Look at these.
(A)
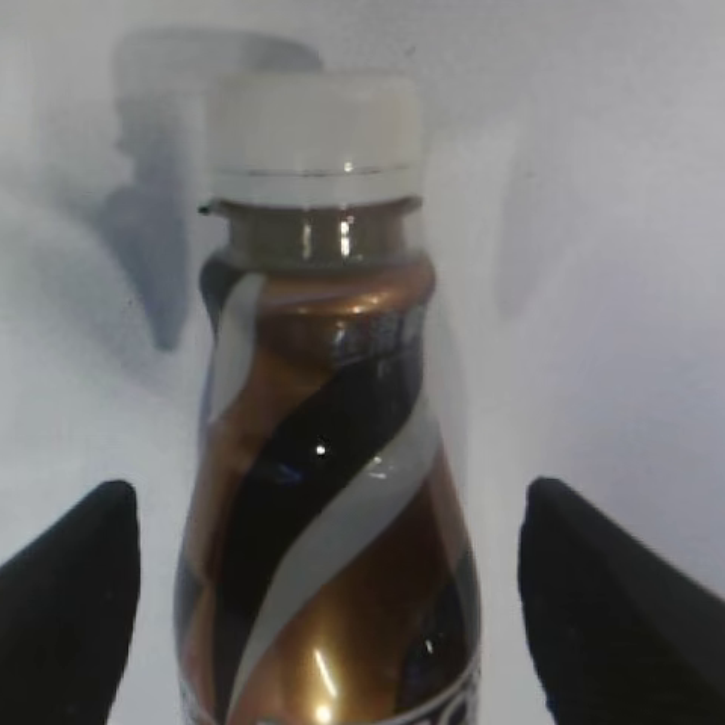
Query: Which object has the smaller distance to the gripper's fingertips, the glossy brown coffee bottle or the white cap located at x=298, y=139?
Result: the glossy brown coffee bottle
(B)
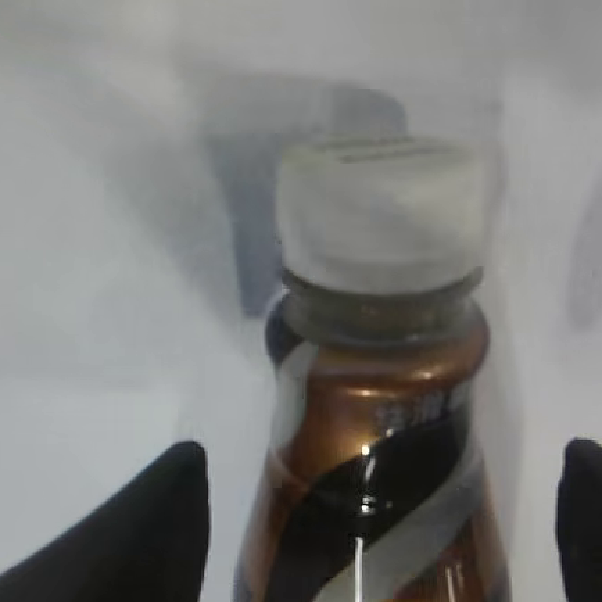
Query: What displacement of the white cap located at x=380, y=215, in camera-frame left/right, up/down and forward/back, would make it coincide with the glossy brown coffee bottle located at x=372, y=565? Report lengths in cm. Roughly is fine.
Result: 0 centimetres left / 5 centimetres down / 2 centimetres forward
